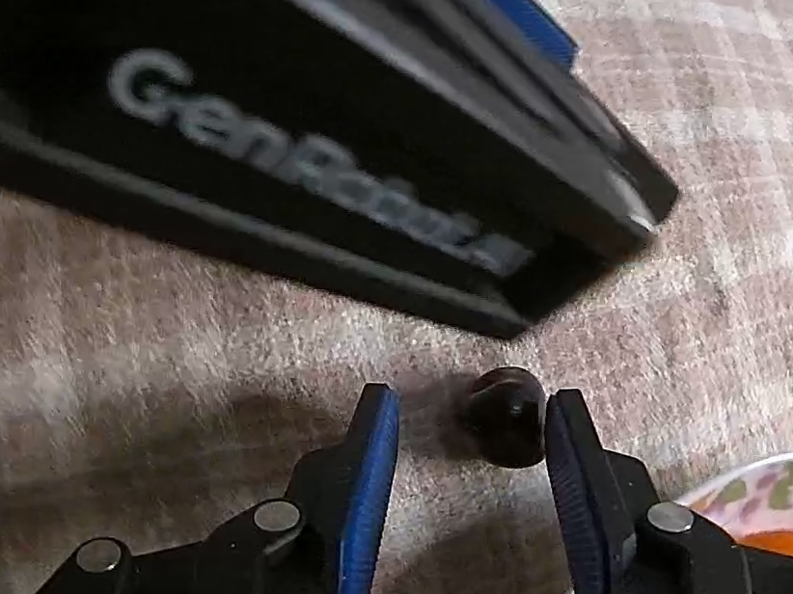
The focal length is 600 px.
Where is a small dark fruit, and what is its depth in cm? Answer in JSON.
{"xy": [507, 432], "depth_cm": 12.9}
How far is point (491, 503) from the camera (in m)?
0.140
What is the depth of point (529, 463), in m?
0.134
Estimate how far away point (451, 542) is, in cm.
13.4
